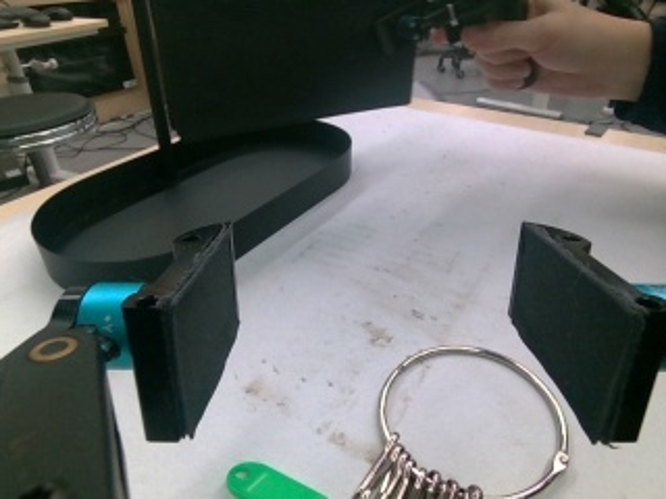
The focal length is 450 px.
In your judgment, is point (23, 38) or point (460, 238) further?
point (23, 38)

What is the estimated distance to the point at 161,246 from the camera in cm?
34.4

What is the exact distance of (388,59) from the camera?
0.341 metres

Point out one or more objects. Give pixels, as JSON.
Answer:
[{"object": "metal key ring", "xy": [475, 414]}]

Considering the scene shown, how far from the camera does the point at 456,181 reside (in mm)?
427

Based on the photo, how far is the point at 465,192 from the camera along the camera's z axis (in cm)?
41.1

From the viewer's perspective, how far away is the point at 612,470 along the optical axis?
0.630ft

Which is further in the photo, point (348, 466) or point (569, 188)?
point (569, 188)

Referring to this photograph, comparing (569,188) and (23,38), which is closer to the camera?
(569,188)

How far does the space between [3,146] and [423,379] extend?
1060 mm

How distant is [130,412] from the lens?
220mm

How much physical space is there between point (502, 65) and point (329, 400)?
0.298 m

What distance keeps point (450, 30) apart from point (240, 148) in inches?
10.11

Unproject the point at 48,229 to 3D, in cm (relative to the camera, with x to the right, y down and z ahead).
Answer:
(-21.0, -1.5, 33.2)

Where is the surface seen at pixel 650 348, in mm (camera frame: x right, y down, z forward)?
(50, 16, 70)

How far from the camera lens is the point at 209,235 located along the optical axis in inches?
3.86

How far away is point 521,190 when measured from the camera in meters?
0.412

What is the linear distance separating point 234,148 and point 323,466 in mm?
375
